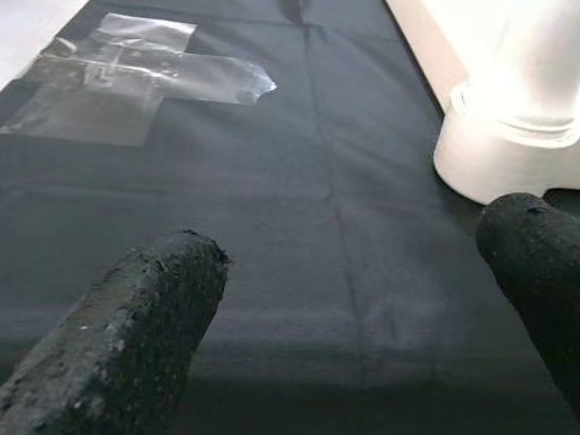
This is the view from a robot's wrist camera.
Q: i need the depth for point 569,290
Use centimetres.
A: 7 centimetres.
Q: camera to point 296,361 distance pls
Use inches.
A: 6 inches.
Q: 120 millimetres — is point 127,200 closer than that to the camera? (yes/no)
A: No.
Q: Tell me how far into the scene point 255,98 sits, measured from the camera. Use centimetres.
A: 27 centimetres.
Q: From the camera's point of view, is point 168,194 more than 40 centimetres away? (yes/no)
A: No.
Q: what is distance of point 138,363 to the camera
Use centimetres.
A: 7 centimetres.
